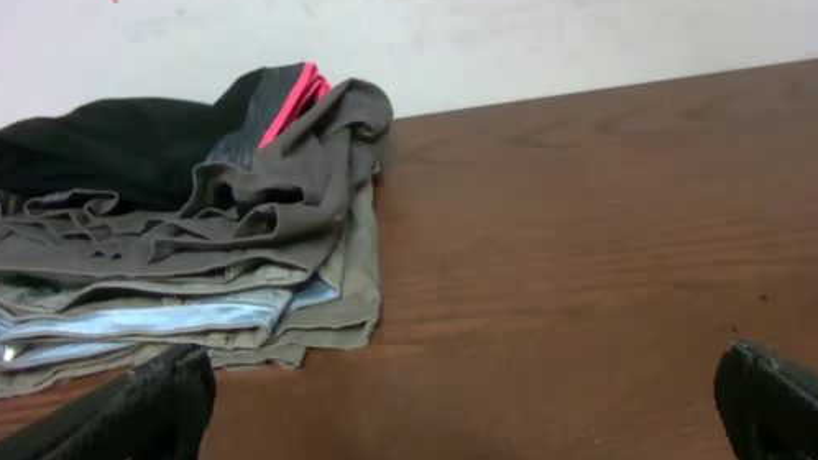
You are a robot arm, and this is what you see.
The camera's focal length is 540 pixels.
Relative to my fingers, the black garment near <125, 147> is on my left.
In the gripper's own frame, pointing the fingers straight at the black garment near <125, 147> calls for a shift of 25.7 cm left and 7.9 cm down.
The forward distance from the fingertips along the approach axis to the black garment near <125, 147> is 29.7 cm.
